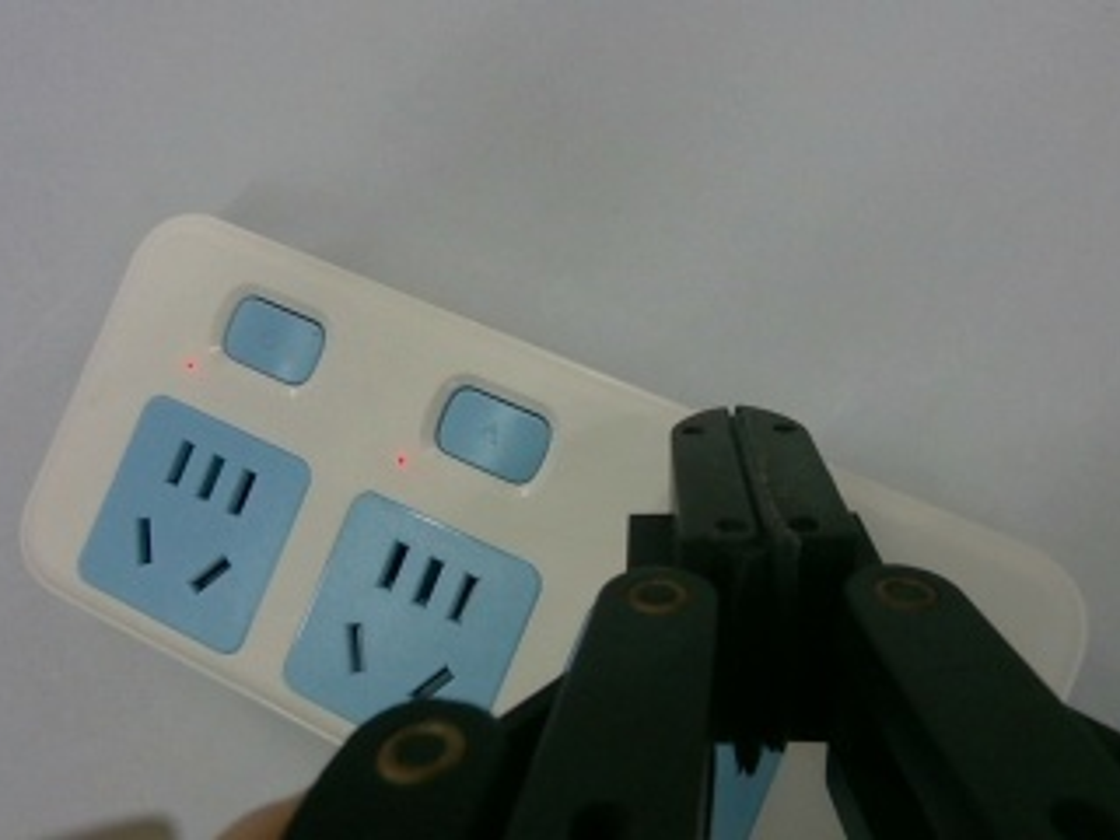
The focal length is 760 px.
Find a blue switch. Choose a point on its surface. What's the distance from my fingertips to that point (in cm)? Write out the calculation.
Where the fingertips would meet: at (737, 471), depth ~ 11.4 cm
Blue switch: at (271, 341), depth ~ 12.9 cm
Forward = object depth - fingertip depth = 12.9 - 11.4 = 1.5 cm
Right of the fingertips ~ -7.8 cm
Down from the fingertips ~ -2.1 cm
Distance = sqrt(forward**2 + right**2 + down**2) = sqrt(1.5**2 + (-7.8)**2 + (-2.1)**2) = 8.2 cm
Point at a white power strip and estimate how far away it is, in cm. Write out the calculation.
Position in the image: (344, 481)
Edge pixels: (268, 702), (428, 306)
Span in the image = sqrt((428 - 268)**2 + (702 - 306)**2) = 427 px
Physical span ~ 6.9 cm
Depth = focal length * physical span / span in the image = 760 * 6.9 / 427 = 12.3 cm
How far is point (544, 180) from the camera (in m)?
0.156
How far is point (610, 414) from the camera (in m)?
0.120
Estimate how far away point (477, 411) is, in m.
0.122
